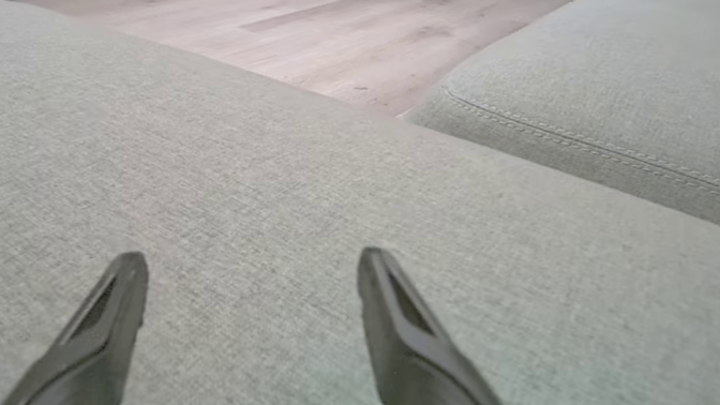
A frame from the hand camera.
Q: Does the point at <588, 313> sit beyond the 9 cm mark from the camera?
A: Yes
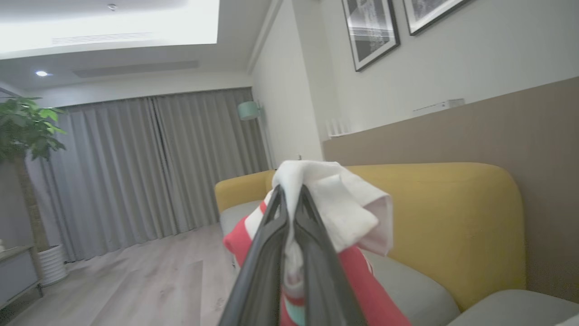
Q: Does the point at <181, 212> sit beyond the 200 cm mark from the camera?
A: Yes
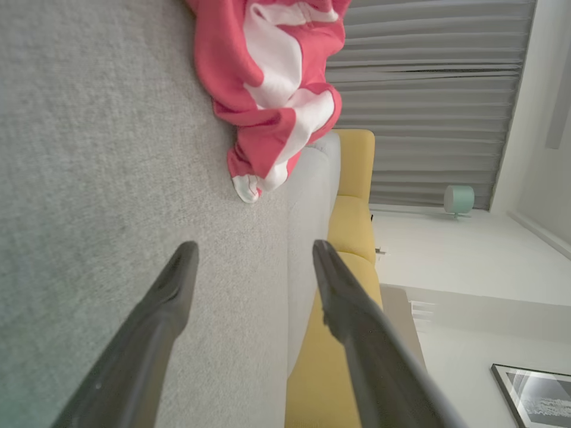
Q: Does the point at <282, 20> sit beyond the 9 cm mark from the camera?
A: Yes
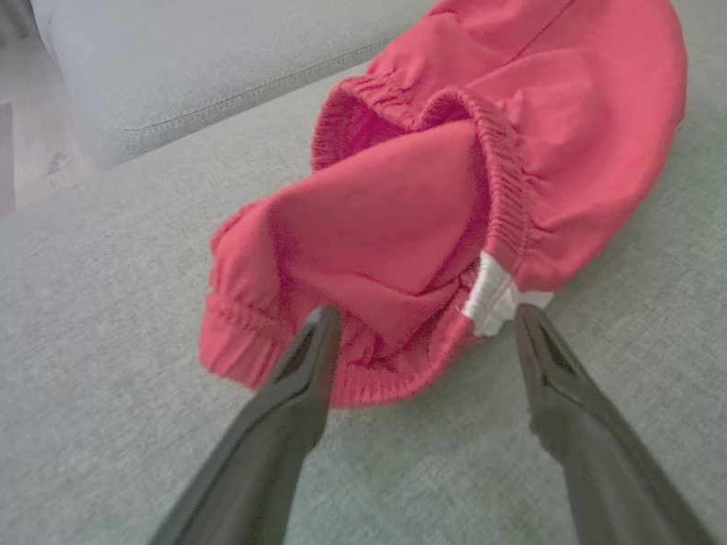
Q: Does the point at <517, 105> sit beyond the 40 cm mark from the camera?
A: No
